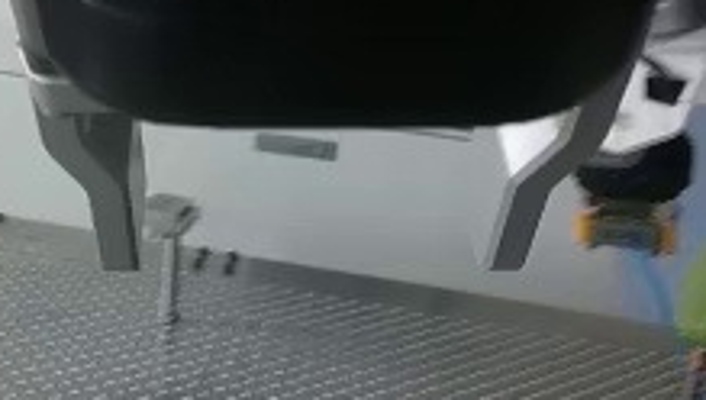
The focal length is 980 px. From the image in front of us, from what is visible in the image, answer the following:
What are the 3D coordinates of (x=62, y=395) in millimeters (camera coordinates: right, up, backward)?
(-206, -139, -679)

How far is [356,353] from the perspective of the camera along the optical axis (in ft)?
2.65

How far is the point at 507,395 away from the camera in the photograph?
0.79 metres

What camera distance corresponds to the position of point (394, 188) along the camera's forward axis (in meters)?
1.40

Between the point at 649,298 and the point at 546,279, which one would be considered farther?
the point at 546,279

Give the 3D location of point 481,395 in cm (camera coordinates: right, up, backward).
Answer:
(10.0, -15.2, -78.1)

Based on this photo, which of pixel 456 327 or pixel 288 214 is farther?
pixel 288 214

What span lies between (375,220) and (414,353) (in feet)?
1.97

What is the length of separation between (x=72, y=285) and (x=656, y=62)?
0.52 meters

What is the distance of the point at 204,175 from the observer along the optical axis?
4.635 ft

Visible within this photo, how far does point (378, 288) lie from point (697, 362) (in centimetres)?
43.2

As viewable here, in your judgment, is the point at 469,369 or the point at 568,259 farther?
the point at 568,259

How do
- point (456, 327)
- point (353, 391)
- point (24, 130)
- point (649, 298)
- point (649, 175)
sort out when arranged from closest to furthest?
1. point (649, 175)
2. point (353, 391)
3. point (456, 327)
4. point (649, 298)
5. point (24, 130)

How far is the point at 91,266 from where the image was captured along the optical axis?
0.89 m

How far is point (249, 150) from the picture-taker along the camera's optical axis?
139.5 centimetres

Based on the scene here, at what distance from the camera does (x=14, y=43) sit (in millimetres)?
1487

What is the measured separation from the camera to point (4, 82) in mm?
1391

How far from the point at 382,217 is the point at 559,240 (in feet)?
0.80

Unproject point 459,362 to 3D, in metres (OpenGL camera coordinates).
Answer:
(0.087, -0.135, -0.825)

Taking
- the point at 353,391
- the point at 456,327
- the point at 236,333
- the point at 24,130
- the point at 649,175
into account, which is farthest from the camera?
the point at 24,130

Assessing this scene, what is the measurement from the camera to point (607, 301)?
56.33 inches

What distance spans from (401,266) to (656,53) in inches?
35.01

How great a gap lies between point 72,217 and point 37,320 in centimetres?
71.2
